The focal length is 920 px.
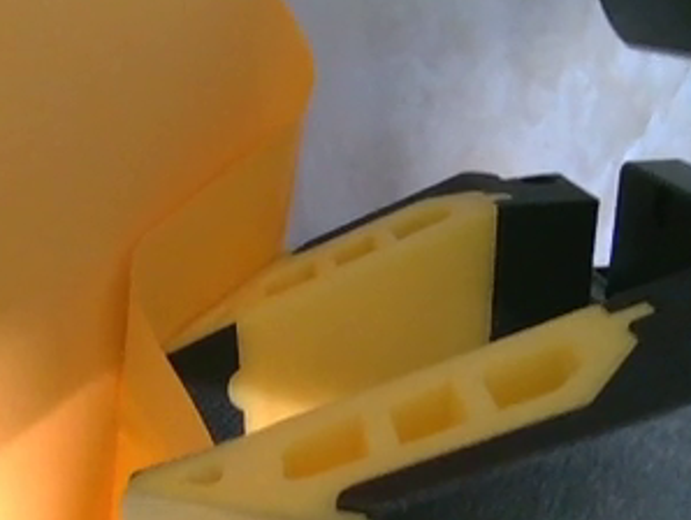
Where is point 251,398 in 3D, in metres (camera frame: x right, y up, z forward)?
(-0.016, -0.023, 0.152)

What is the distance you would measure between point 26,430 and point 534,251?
3.34 inches

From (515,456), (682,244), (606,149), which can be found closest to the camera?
(515,456)

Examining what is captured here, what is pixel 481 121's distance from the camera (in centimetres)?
23.3

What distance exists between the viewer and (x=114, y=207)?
14.2 centimetres

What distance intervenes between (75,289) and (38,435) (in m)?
0.023

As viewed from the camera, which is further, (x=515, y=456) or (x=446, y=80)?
(x=446, y=80)

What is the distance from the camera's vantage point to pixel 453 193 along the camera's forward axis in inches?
6.39

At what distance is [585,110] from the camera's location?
281 mm

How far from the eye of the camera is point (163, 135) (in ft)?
0.492

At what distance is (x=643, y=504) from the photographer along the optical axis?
8.7 cm

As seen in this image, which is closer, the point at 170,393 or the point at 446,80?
the point at 170,393

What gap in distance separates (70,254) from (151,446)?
3.5 centimetres

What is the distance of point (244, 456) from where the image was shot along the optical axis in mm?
105

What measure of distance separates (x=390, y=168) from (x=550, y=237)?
57 millimetres

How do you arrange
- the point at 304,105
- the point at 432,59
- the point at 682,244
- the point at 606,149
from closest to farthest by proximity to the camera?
the point at 682,244, the point at 304,105, the point at 432,59, the point at 606,149

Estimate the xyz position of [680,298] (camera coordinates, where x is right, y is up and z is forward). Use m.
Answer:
(0.036, -0.005, 0.105)

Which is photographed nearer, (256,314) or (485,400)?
(485,400)

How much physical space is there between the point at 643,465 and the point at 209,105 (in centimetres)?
9.9

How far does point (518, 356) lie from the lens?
0.104 metres

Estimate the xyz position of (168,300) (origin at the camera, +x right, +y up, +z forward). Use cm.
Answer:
(-3.0, -0.7, 15.2)

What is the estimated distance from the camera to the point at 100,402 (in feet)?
0.465

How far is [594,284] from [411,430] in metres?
0.075
